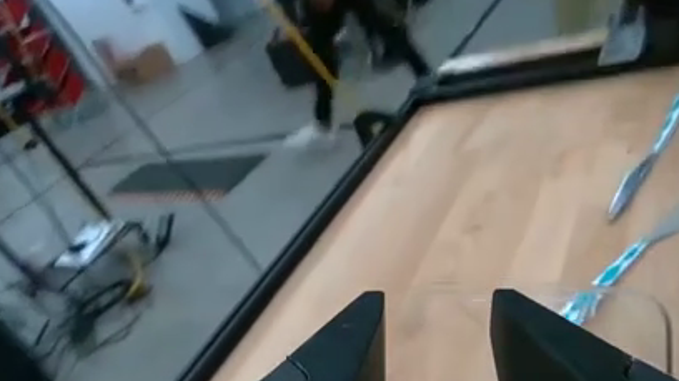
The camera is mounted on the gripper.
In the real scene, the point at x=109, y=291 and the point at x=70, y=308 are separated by 0.8 ft, point to point.
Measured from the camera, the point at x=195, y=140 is 15.5 ft away.
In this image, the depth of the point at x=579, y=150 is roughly 2.0 ft.
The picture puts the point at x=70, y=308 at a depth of 9.5 ft.
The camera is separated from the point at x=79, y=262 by 10.0 ft.
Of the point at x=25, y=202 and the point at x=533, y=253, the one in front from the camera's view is the point at x=533, y=253.
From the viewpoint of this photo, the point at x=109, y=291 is 9.4 ft away.
